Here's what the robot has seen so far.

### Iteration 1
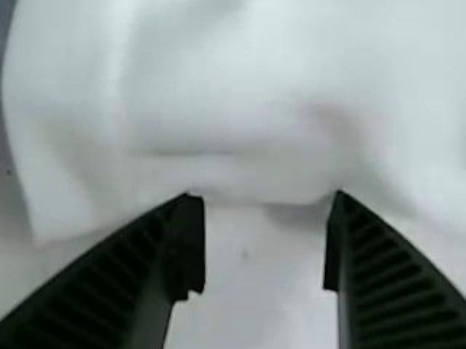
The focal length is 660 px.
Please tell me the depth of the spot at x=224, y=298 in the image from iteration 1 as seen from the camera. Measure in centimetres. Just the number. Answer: 14.5
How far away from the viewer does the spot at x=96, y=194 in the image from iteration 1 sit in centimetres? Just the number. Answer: 14.7

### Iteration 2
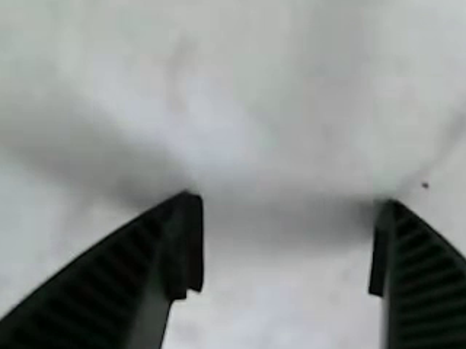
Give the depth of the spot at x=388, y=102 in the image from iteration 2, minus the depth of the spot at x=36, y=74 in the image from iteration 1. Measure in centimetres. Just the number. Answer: -2.1
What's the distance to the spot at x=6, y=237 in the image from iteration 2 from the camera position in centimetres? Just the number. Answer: 13.4
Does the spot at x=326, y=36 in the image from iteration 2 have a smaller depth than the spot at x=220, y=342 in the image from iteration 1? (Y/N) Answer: Y.
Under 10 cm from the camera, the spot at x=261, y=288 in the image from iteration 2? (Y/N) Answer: N.
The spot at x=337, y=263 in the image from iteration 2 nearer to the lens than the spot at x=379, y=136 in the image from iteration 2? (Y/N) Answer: N.
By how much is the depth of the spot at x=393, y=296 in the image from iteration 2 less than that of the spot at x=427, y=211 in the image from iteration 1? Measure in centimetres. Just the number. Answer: 4.1
